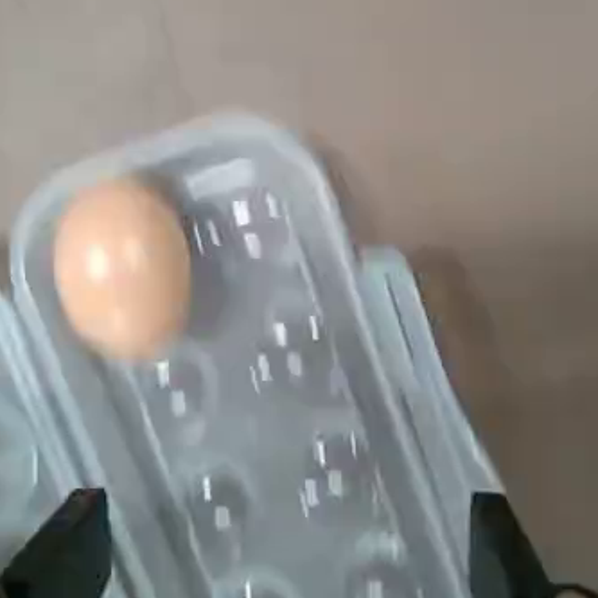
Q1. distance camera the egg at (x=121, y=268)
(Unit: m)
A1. Looks like 0.209m.

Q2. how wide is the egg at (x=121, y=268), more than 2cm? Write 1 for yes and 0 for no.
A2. 1

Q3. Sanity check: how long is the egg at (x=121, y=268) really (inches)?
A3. close to 2.4in

